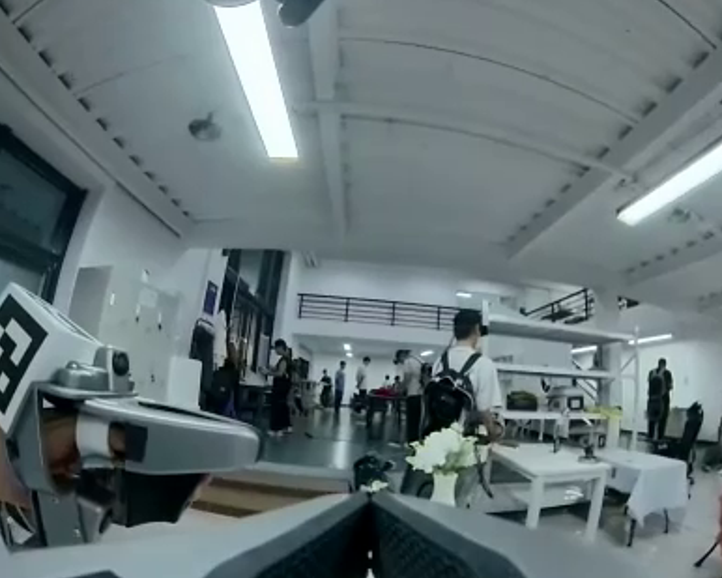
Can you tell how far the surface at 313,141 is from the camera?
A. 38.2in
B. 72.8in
B
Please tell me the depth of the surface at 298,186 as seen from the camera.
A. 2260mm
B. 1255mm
A
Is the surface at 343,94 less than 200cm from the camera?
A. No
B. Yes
B
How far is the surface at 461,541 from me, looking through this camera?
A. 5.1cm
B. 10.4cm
A
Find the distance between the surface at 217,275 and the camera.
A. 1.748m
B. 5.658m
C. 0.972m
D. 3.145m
D
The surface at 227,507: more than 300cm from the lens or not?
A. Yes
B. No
B
